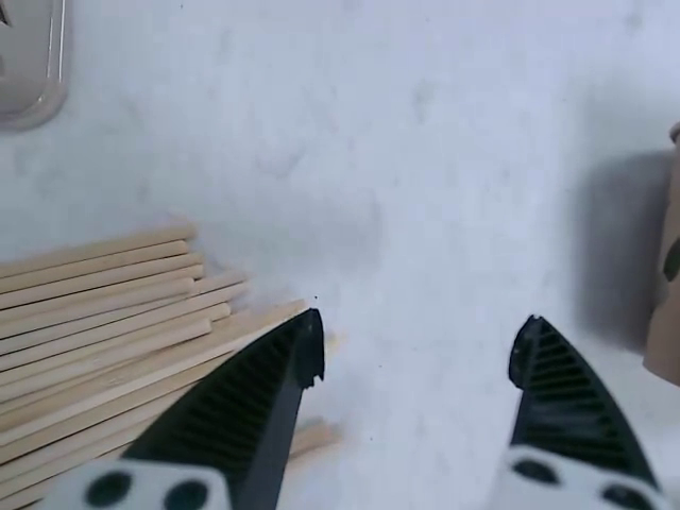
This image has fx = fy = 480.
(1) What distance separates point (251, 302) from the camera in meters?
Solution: Approximately 0.189 m.
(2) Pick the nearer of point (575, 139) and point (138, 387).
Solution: Point (138, 387).
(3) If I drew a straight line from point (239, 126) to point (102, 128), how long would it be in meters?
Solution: Approximately 0.053 m.
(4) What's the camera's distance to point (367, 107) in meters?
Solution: Approximately 0.195 m.
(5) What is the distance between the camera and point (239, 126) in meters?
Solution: Approximately 0.192 m.
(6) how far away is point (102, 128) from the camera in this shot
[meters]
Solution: Approximately 0.190 m.
